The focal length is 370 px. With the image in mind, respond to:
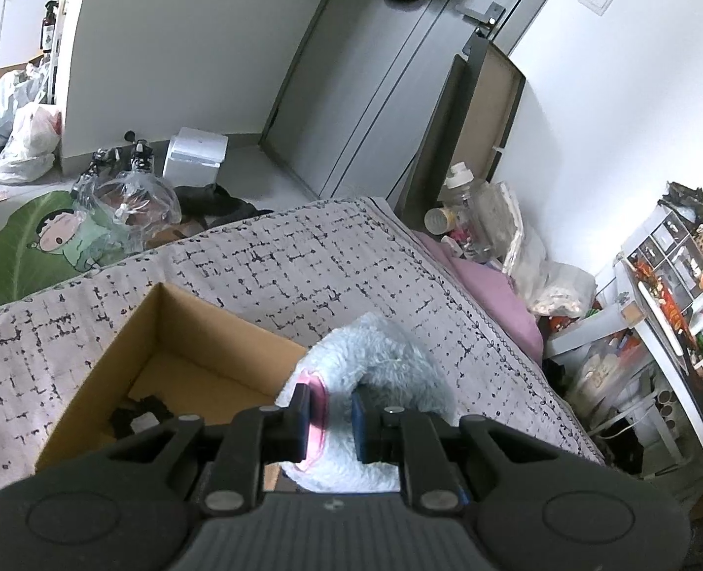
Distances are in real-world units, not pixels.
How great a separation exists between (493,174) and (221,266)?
86.6cm

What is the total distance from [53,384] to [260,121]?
1.470 m

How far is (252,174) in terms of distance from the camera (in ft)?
4.577

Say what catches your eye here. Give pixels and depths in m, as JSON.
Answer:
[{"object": "patterned bedspread", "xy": [311, 272], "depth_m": 0.495}, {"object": "fluffy blue plush", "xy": [385, 366], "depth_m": 0.150}, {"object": "open cardboard box", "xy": [104, 371], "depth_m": 0.222}]

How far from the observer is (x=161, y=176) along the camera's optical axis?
1.102m

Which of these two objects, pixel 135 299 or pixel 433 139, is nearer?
pixel 135 299

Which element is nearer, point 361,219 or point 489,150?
point 361,219

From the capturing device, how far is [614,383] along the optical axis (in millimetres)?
746

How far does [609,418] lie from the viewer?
794mm

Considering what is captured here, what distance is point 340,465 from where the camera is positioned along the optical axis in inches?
5.34

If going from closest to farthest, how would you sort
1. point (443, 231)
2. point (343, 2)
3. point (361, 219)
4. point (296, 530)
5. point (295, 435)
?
point (296, 530)
point (295, 435)
point (361, 219)
point (443, 231)
point (343, 2)

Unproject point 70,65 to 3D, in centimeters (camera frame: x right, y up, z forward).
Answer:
(-80.6, 66.9, 69.0)

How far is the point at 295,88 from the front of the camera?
1.359 meters

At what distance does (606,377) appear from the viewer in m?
0.759

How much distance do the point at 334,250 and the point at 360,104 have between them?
895mm

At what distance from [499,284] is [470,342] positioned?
205mm

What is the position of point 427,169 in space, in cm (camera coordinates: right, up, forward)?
(16.2, 24.4, 74.0)

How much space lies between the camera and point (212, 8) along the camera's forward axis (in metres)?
0.886
